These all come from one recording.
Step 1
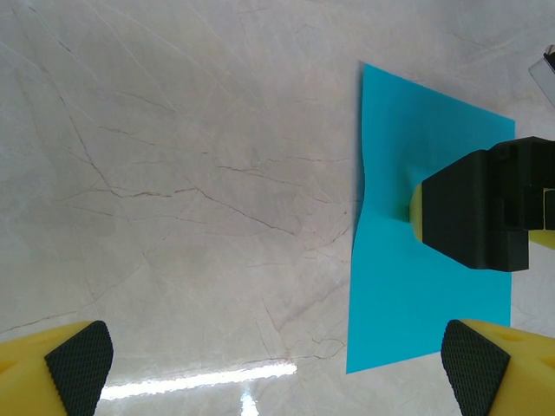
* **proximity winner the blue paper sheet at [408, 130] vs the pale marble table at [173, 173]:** the pale marble table
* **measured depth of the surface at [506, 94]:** 29.5 cm
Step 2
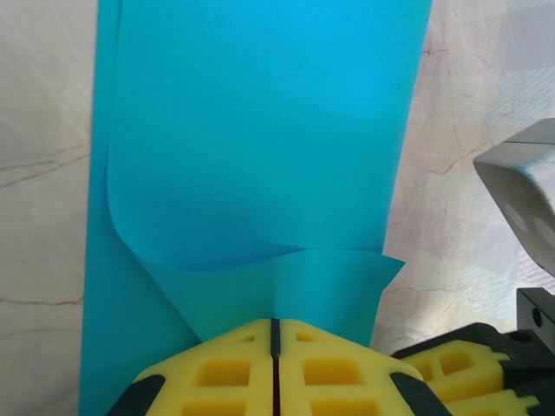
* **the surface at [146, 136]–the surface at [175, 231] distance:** 2.0 cm
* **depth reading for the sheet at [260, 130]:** 7.8 cm
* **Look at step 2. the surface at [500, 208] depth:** 11.0 cm
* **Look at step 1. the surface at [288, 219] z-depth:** 18.5 cm
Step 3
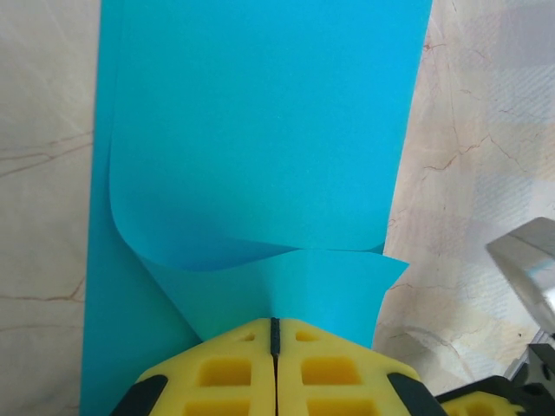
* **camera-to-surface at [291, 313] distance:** 9.9 cm
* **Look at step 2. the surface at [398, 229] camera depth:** 13.1 cm
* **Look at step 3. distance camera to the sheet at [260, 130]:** 7.8 cm
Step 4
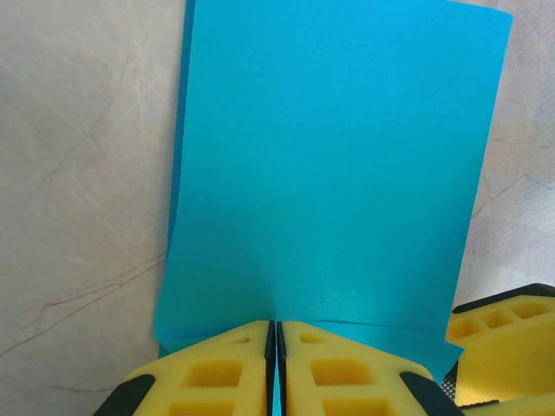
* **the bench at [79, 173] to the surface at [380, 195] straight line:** 7.9 cm
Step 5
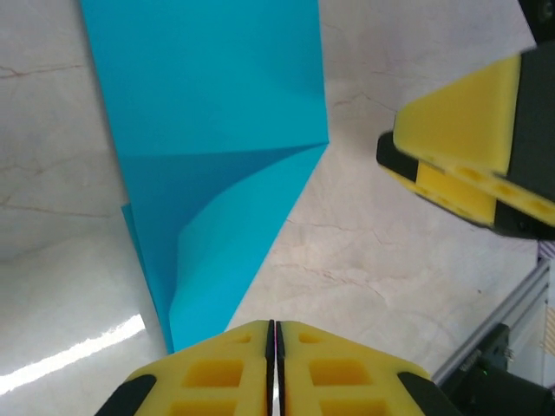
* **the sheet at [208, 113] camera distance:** 14.2 cm
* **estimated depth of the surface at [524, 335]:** 48.6 cm
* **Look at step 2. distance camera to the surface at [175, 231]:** 7.0 cm
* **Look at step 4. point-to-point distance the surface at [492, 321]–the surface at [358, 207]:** 7.5 cm
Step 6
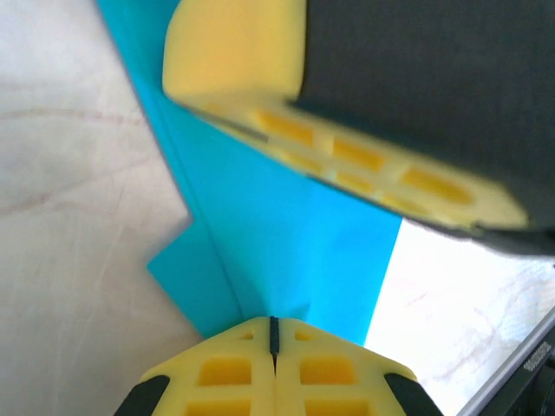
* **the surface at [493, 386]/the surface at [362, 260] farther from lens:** the surface at [493, 386]
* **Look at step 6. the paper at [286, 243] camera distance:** 9.3 cm
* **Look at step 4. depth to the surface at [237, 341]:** 7.7 cm
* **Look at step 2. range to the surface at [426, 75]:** 12.3 cm
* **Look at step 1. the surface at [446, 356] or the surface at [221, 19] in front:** the surface at [446, 356]
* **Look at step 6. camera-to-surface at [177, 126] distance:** 7.1 cm
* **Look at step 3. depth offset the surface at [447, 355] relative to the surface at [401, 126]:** 8.7 cm
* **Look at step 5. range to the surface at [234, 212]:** 15.5 cm
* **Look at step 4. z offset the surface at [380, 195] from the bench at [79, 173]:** 4.3 cm
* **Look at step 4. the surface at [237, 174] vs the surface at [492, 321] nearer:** the surface at [237, 174]
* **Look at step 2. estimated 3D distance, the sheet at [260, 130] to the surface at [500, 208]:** 8.5 cm
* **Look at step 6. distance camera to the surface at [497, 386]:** 23.1 cm
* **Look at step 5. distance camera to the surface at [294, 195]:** 17.8 cm
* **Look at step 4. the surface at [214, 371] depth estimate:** 7.1 cm
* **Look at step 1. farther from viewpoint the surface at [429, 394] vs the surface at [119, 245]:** the surface at [429, 394]
